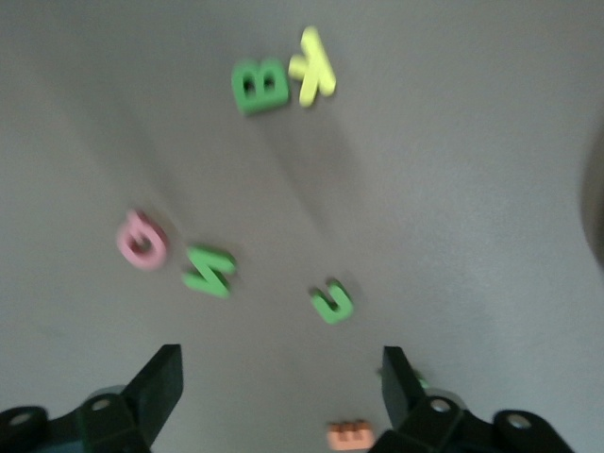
Let me know the depth of the spot at pixel (x=98, y=307). -> approx. 11.0 in
If you stretched a string from the spot at pixel (x=367, y=193) straight to the spot at pixel (x=517, y=275), how long would it be? -> approx. 4.4 in
Let me know whether the spot at pixel (x=517, y=275) is farther from the camera than 20 in. Write 1 for yes and 0 for no. -> 0
distance camera the spot at pixel (x=367, y=193) -> approx. 9.0 in
closest to cam between the spot at pixel (x=411, y=153) and the spot at pixel (x=392, y=365)? -> the spot at pixel (x=392, y=365)
What's the distance from my viewpoint to the spot at pixel (x=394, y=25)? -> approx. 7.8 in
How far off is the spot at pixel (x=166, y=36) from whoever took this picture? -> approx. 8.3 in
